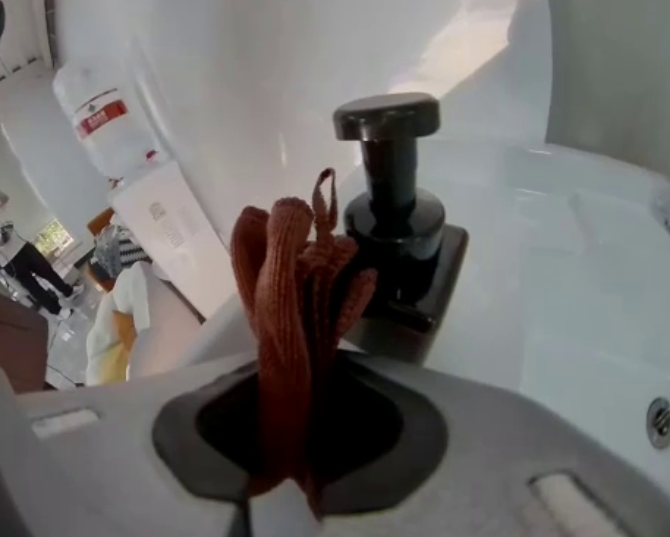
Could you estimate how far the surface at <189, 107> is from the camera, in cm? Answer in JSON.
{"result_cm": 45.2}
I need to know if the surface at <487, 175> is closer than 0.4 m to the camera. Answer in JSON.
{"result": true}
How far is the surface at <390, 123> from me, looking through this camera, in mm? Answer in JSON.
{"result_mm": 68}
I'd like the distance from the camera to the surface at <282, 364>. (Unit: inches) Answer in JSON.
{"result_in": 3.0}
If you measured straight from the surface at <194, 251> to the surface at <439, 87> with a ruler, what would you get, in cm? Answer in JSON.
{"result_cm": 96.2}
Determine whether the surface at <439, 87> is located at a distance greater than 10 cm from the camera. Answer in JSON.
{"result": true}
